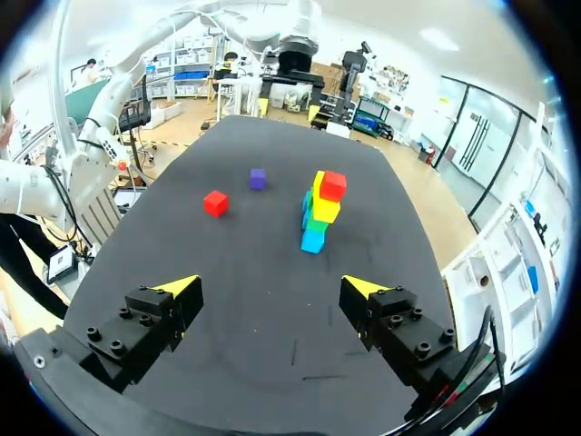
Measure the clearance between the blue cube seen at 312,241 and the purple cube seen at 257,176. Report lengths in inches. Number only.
5.6
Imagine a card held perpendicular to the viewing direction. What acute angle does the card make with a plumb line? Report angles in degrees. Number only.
45
